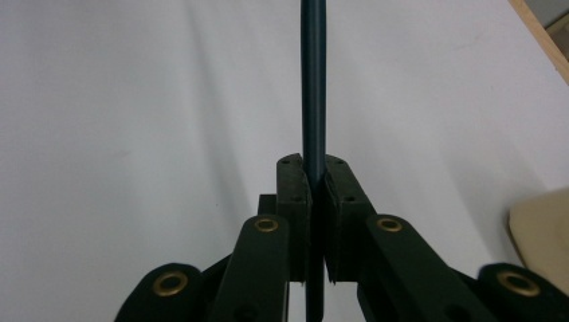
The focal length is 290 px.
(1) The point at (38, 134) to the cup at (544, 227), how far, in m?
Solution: approx. 0.287 m
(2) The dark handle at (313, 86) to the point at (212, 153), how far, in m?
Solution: approx. 0.098 m
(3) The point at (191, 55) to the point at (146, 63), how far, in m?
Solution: approx. 0.026 m
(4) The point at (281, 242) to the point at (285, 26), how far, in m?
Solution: approx. 0.193 m
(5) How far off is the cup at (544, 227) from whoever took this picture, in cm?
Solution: approx. 18.0 cm
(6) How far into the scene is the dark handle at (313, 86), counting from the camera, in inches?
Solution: approx. 3.0 in
